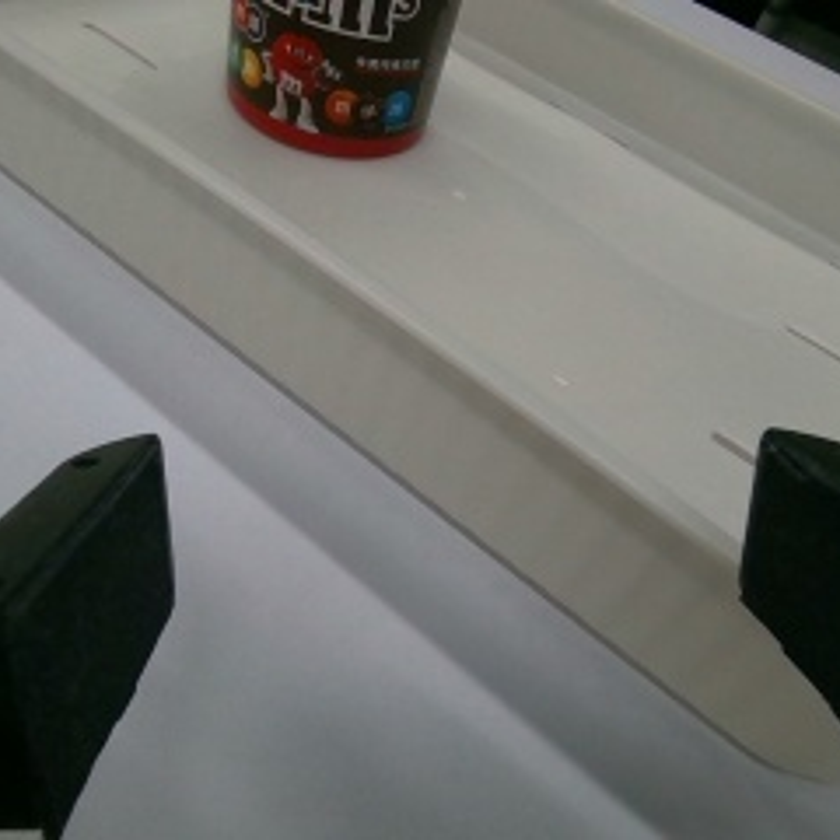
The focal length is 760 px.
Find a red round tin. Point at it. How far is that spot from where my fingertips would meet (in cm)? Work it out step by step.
Where the fingertips would meet: pixel (453, 478), depth: about 11.2 cm
Red round tin: pixel (337, 61), depth: about 20.4 cm
Forward = object depth - fingertip depth = 20.4 - 11.2 = 9.2 cm
Right of the fingertips: about -2.4 cm
Down from the fingertips: about -10.5 cm
Total distance = sqrt(forward^2 + right^2 + down^2) = sqrt(9.2^2 + (-2.4)^2 + (-10.5)^2) = 14.2 cm
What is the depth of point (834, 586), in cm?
8.0
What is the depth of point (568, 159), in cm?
26.2
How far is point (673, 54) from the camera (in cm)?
26.3
